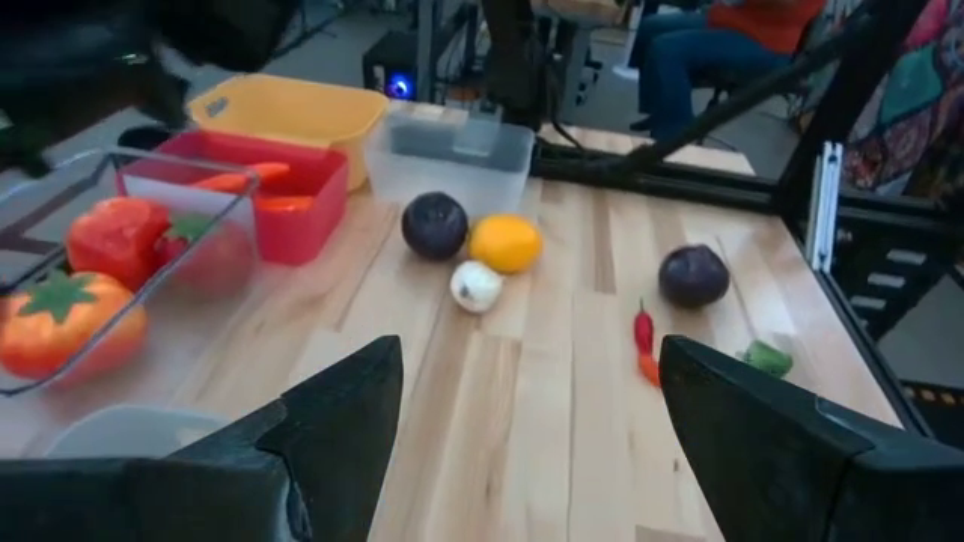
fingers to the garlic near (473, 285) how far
32.1 centimeters.

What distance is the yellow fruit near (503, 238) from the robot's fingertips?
36.6 centimeters.

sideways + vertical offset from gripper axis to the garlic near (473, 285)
2.3 centimeters to the left, then 9.9 centimeters down.

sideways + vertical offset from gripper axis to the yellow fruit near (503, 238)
0.5 centimeters to the right, then 7.1 centimeters down.

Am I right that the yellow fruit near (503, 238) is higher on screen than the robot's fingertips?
Yes.

